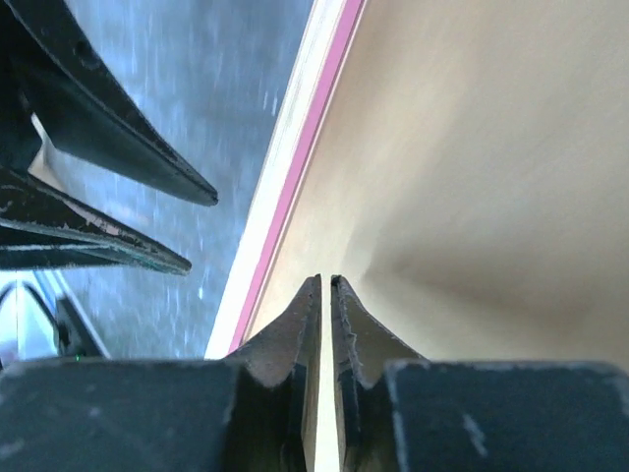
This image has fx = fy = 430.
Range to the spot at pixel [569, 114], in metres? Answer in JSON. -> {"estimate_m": 0.112}
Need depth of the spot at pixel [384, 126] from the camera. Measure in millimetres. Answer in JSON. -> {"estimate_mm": 152}
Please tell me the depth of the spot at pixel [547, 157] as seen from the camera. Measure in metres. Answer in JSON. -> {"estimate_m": 0.117}
